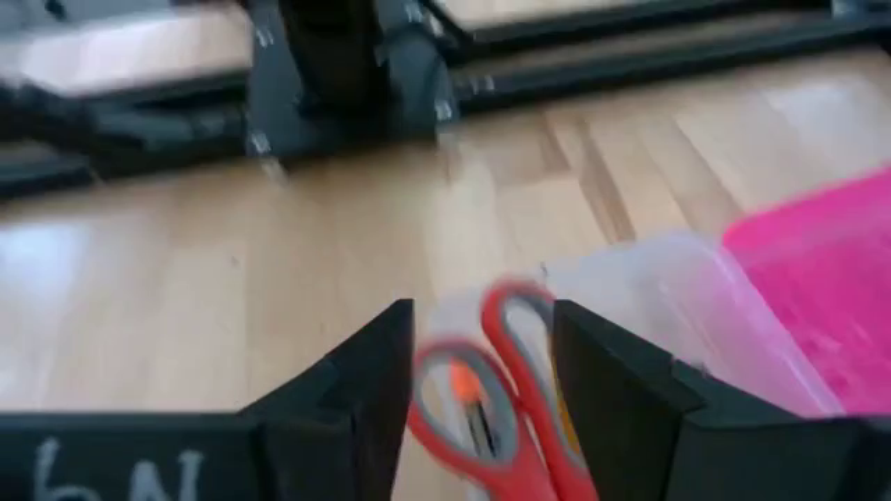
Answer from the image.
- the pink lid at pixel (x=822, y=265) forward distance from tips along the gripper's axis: 98 mm
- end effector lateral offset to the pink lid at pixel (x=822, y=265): 165 mm to the right
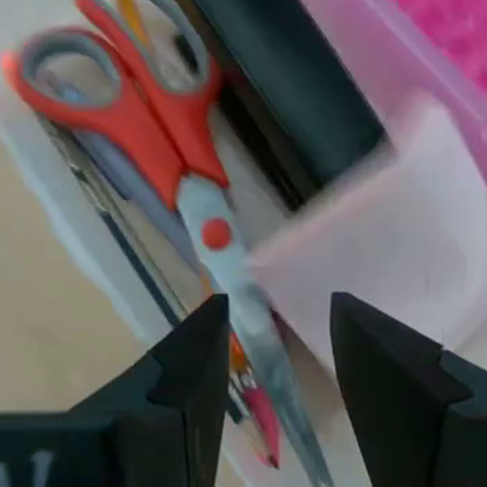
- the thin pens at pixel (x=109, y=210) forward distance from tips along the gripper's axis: 65 mm
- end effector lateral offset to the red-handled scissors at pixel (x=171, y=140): 34 mm to the left
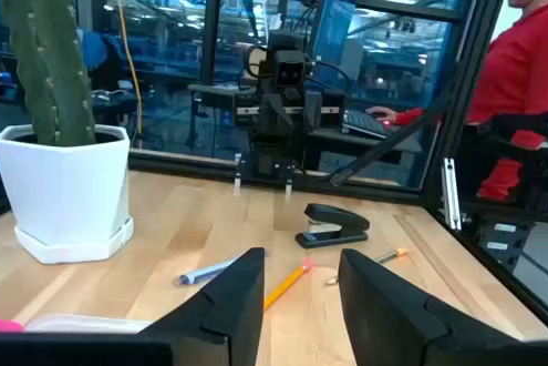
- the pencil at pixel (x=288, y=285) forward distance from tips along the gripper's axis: 270 mm
